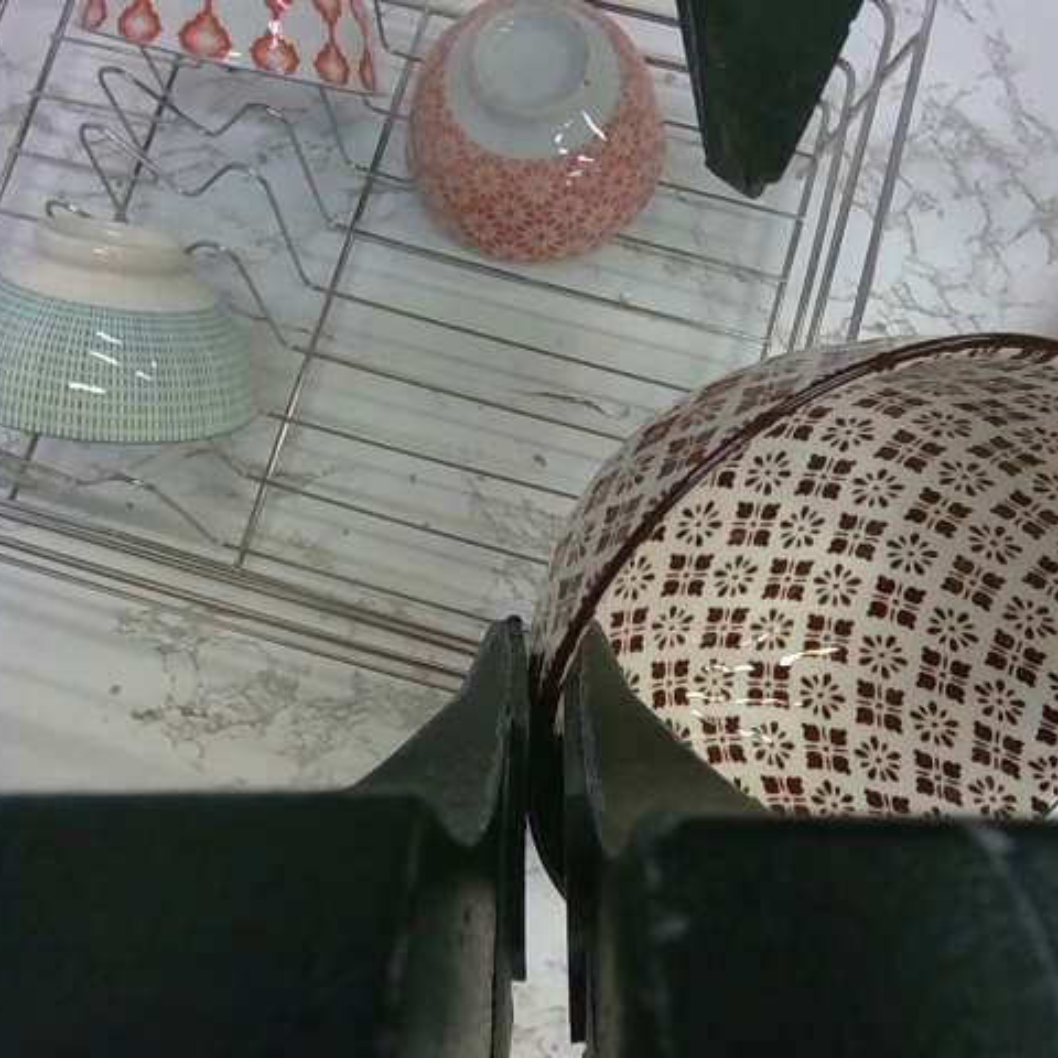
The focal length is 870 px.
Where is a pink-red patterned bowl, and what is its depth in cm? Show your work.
Pixel: (536, 144)
Edge pixels: (411, 131), (662, 131)
Size in pixels = 662 - 411 = 251 px
Real size ≈ 10.5 cm
Distance = focal length · real size / size in pixels = 870 · 10.5 / 251 = 36.4 cm
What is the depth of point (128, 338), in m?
0.288
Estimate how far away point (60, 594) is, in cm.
39.4
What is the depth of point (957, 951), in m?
0.031
